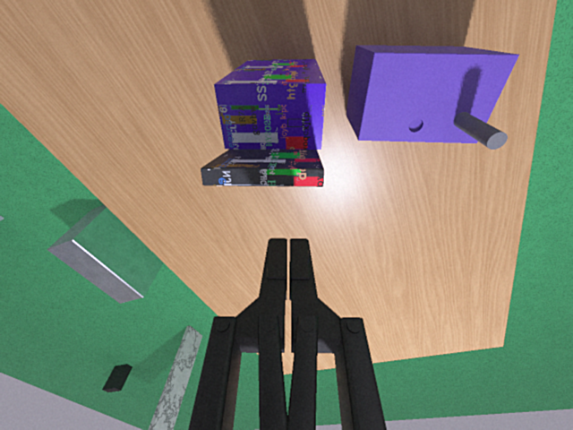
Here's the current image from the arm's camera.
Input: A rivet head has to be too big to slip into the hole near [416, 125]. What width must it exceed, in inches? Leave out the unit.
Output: 0.4
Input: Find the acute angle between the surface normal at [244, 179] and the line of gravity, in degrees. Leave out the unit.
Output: 13
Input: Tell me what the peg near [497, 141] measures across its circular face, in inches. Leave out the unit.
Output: 0.5
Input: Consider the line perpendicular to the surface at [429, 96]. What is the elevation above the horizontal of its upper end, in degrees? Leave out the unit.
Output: 90
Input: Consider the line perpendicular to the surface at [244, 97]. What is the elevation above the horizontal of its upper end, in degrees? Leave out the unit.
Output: 90
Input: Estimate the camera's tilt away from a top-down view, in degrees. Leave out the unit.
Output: 37
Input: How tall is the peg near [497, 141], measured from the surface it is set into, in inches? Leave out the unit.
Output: 1.8
